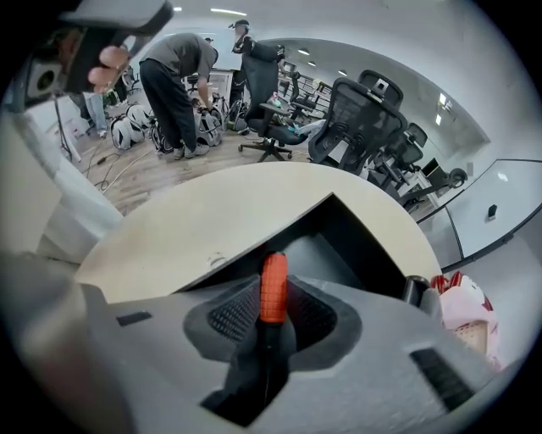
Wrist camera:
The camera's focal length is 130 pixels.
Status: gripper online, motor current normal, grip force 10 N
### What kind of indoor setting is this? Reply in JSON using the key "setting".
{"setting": "office or workroom"}

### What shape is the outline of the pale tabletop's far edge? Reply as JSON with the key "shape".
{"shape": "curved"}

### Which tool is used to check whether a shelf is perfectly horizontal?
A spirit level

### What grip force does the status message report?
10 N

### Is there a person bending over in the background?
Yes, a person in dark trousers is bending over in the background.

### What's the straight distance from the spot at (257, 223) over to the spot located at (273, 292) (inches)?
2.9 in

